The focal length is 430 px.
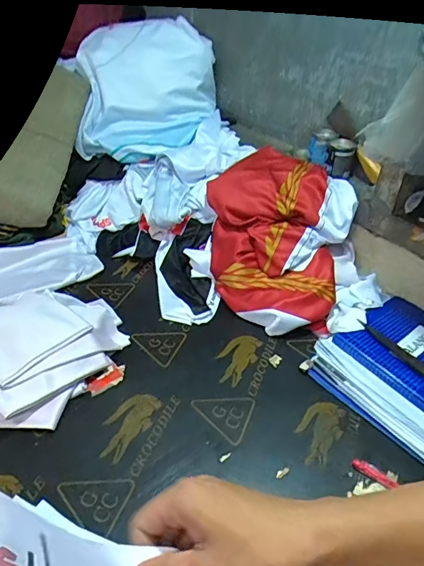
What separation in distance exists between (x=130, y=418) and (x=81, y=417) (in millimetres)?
66

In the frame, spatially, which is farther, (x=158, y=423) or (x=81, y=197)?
(x=81, y=197)

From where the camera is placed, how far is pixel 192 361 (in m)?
0.675

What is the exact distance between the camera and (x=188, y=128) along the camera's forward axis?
0.929 metres

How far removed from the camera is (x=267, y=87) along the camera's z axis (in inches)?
33.99

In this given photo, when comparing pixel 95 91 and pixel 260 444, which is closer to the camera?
pixel 260 444

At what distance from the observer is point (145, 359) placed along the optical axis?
0.676 metres

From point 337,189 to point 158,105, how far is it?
42.6 centimetres

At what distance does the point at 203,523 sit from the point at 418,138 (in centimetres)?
66.1

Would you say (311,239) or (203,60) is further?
(203,60)

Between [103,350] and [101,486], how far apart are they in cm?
20.2

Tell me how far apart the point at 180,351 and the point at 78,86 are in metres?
0.610

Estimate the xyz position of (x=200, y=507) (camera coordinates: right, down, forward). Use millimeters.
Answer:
(-8, 154, 296)

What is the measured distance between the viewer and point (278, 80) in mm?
833

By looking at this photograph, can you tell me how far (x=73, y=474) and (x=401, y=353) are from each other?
1.614 feet

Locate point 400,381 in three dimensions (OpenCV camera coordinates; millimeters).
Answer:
(273, 142, 623)

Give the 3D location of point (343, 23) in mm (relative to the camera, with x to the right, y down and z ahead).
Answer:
(206, -405, 672)

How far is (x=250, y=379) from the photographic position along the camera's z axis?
2.131 ft

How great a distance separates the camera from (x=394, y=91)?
2.191 feet

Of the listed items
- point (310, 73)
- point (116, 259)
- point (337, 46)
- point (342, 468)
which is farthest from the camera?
point (116, 259)

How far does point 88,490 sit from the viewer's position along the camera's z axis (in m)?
0.510

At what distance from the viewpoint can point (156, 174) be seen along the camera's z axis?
2.940ft

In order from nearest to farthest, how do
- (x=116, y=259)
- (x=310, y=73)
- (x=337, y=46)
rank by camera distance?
1. (x=337, y=46)
2. (x=310, y=73)
3. (x=116, y=259)
